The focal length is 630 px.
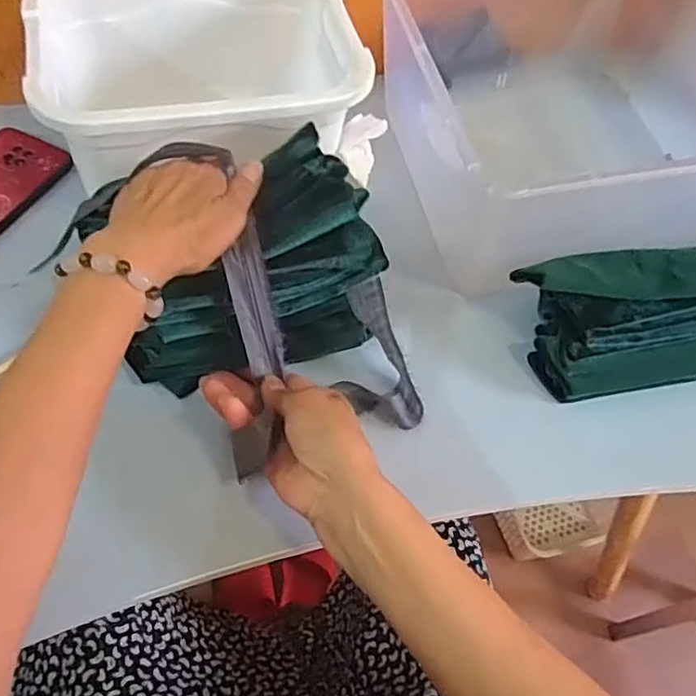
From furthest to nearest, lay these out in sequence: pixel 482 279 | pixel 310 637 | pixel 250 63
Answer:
pixel 310 637, pixel 250 63, pixel 482 279

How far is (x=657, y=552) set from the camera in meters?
1.076

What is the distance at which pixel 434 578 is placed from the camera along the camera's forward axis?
1.105ft

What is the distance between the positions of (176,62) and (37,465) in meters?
0.430

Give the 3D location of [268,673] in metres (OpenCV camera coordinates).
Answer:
(-0.083, 0.335, 0.630)

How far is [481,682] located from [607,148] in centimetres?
50.2

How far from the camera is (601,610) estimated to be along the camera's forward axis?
103.9 cm

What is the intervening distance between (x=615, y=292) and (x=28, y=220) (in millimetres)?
465

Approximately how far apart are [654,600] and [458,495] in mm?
785

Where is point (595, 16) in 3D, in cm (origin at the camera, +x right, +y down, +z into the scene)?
(24.6, -33.3, 66.0)

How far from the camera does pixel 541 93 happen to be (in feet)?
2.187

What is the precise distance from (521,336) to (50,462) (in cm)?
36.3

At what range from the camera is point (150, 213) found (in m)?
0.371

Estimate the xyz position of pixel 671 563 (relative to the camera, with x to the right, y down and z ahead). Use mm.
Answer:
(531, 359, 1068)

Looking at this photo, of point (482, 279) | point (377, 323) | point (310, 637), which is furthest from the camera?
point (310, 637)

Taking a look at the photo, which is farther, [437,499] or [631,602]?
[631,602]

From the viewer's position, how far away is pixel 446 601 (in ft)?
1.092

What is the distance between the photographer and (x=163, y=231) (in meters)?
0.359

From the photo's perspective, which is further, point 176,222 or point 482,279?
point 482,279

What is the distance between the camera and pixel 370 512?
34.7 centimetres

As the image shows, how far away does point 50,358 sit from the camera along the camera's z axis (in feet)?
0.944

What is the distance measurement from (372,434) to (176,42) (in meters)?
0.390
